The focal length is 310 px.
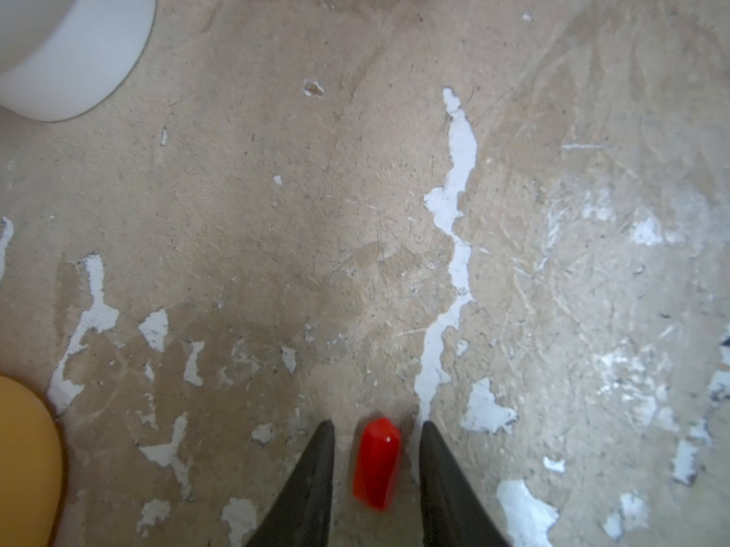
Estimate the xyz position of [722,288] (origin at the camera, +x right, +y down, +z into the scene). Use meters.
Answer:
(0.107, 0.004, 0.087)

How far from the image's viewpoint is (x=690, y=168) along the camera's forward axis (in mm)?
92

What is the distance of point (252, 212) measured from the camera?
12.5 centimetres

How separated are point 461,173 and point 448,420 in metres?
0.079

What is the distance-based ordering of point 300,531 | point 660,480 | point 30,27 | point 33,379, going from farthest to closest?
1. point 33,379
2. point 30,27
3. point 660,480
4. point 300,531

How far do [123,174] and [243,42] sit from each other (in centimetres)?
7.7

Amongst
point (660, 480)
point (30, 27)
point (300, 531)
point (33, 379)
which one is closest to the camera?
point (300, 531)

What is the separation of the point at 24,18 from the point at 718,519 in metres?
0.264

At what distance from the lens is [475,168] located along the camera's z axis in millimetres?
107

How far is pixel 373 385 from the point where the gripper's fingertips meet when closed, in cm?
1.6

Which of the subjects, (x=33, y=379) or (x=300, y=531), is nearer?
(x=300, y=531)

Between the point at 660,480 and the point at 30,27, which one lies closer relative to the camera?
the point at 660,480

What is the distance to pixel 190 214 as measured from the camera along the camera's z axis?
0.430ft

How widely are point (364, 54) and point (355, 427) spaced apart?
5.22 inches

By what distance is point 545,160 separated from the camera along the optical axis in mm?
102

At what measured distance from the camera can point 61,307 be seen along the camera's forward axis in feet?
0.460

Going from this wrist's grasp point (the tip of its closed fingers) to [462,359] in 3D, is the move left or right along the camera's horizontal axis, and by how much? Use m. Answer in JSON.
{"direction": "right", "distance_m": 0.028}

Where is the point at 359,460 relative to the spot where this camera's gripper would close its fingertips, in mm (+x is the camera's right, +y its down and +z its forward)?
(-6, 7, 2)

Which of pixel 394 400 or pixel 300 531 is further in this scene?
pixel 394 400

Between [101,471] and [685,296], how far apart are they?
0.214 metres

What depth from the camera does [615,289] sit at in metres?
0.093

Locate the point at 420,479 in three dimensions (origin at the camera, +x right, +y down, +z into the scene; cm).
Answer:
(1.8, 6.1, 9.8)

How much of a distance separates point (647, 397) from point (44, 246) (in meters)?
0.242

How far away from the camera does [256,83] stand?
0.432 feet

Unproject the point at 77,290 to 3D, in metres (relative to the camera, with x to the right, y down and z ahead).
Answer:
(-0.125, 0.007, 0.139)

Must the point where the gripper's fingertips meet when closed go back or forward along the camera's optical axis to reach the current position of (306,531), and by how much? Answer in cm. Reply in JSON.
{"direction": "back", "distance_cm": 2.9}

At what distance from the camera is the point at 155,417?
0.123 metres
